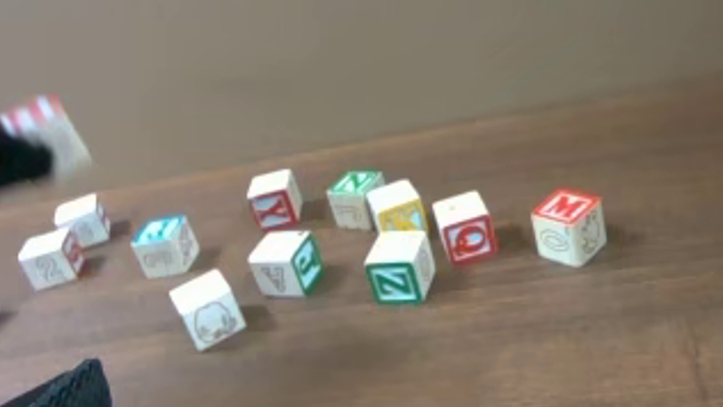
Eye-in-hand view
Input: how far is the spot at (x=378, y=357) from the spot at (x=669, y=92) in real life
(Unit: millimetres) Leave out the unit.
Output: 341
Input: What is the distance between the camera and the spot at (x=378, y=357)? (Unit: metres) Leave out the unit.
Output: 0.407
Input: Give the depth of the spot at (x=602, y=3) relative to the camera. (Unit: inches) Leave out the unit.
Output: 22.2
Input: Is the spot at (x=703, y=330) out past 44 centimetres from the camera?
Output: no
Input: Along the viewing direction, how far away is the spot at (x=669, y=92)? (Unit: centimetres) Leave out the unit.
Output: 57.6
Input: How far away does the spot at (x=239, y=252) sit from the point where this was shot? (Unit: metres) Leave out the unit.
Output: 0.548
